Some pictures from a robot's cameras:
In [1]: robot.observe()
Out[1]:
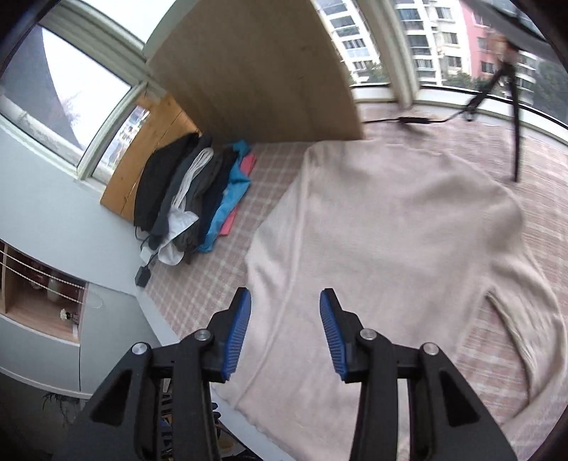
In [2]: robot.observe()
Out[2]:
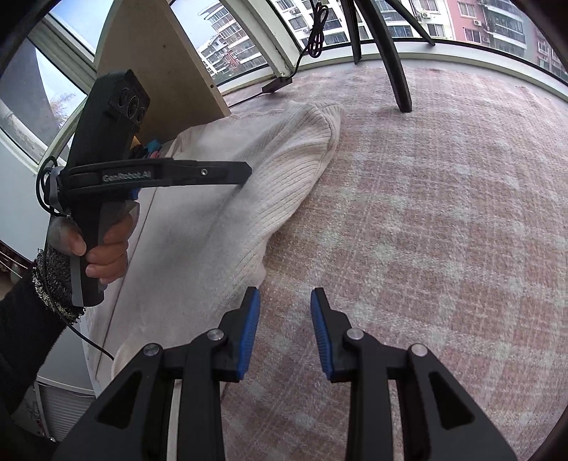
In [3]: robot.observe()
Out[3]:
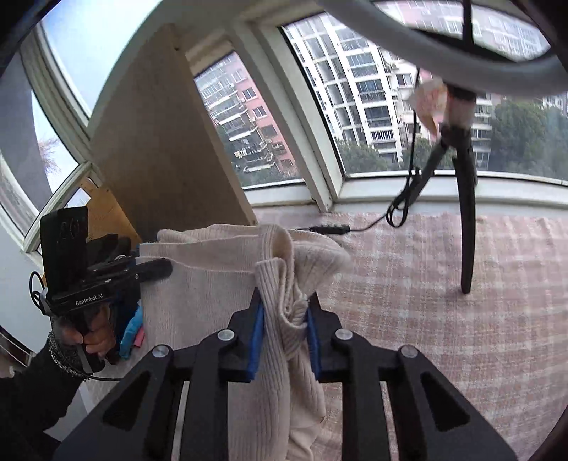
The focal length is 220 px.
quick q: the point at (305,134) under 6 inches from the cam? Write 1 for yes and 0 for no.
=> 0
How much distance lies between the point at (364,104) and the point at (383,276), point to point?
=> about 10.4 inches
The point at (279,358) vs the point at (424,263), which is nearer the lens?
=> the point at (279,358)
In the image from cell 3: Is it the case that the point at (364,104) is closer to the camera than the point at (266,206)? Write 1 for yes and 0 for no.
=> 1
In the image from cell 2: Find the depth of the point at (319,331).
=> about 3.5 inches
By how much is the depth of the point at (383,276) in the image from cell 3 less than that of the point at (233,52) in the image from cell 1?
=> 2.7 inches
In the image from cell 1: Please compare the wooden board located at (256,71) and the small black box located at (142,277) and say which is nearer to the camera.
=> the wooden board
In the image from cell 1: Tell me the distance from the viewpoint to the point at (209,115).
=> about 21.0 inches
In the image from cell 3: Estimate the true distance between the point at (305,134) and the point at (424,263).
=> about 9.6 inches
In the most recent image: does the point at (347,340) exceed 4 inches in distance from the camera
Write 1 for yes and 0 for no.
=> 0
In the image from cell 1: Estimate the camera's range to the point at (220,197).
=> about 19.2 inches
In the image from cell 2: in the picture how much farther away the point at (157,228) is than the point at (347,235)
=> about 5.2 inches
